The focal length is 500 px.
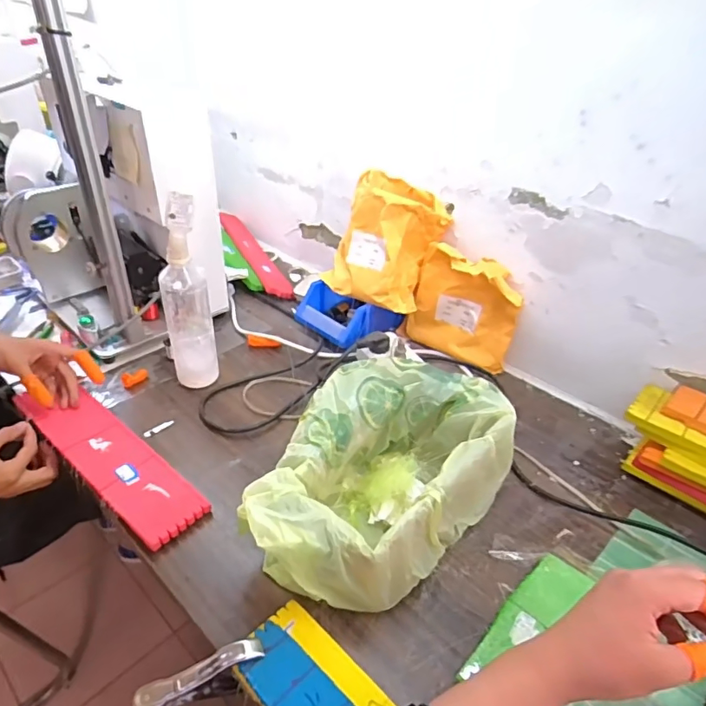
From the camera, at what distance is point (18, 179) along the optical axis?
3.326ft

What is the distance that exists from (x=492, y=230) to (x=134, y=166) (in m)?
0.513

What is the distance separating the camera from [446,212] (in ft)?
2.591

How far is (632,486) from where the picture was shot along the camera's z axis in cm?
62.0

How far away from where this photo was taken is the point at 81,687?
94.4 centimetres

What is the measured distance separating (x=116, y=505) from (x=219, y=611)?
18.0 cm

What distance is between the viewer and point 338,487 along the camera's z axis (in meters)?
0.542

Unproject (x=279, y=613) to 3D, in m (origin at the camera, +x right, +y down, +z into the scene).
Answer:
(-0.071, 0.252, 0.460)

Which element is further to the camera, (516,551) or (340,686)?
(516,551)

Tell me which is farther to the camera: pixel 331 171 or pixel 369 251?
pixel 331 171

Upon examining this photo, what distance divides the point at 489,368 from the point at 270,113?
0.658m

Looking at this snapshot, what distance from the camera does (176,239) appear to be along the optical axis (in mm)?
638

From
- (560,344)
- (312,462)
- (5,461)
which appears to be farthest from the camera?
(560,344)

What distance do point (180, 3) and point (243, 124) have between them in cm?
26.3

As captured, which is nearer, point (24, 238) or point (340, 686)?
point (340, 686)

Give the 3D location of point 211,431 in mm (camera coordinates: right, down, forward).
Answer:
(-191, 107, 656)

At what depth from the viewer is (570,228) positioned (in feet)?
2.228

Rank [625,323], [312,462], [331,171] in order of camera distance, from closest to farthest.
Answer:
[312,462], [625,323], [331,171]

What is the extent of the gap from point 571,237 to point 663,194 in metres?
0.106

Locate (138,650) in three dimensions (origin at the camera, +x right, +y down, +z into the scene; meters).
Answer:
(-0.459, 0.635, 0.996)

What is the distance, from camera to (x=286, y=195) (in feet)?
3.395

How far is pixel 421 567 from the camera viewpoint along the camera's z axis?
19.14 inches

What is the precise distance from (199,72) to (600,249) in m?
0.847
